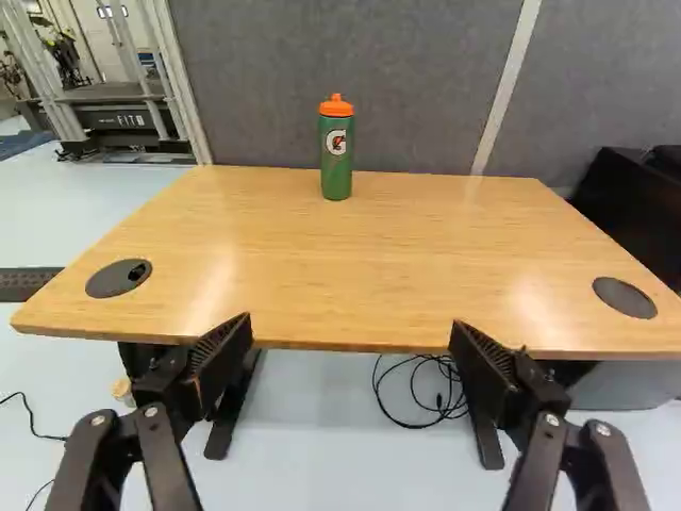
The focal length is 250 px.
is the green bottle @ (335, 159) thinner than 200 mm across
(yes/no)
Yes
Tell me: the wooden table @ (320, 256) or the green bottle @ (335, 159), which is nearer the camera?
The wooden table
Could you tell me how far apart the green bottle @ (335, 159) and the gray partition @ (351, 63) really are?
287 mm
